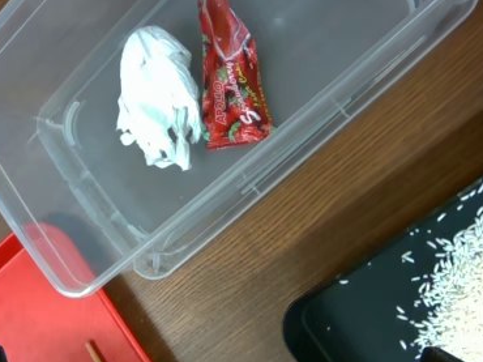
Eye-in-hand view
Input: If you widened the canvas to add room next to the white tissue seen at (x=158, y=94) on the side away from the red wrapper, which edge would you extend, right or left?
Output: left
Input: If this photo were flipped horizontally, which side would the red tray seen at (x=4, y=309) be on, left or right?
Output: right
Input: If this photo were flipped vertically, which side would the white tissue be on, left or right?
Output: left
